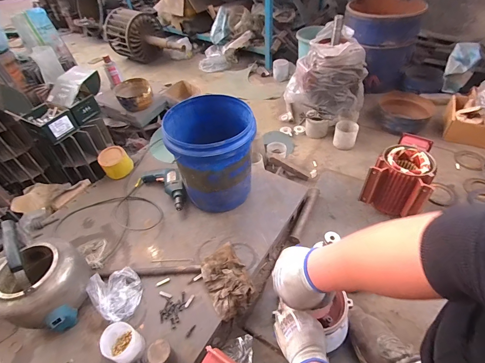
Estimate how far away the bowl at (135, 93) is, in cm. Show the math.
Edge pixels: (119, 102), (151, 86)
Actual size ~ 17.4 cm
Size in pixels = sqrt((151 - 119)**2 + (102 - 86)**2) = 36 px
Focal length ~ 280 px
Distance = focal length * actual size / size in pixels = 280 * 17.4 / 36 = 135.3 cm
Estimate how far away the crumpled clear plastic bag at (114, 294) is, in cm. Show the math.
Edge pixels: (86, 291), (143, 291)
Actual size ~ 16.1 cm
Size in pixels = 143 - 86 = 57 px
Distance = focal length * actual size / size in pixels = 280 * 16.1 / 57 = 79.1 cm
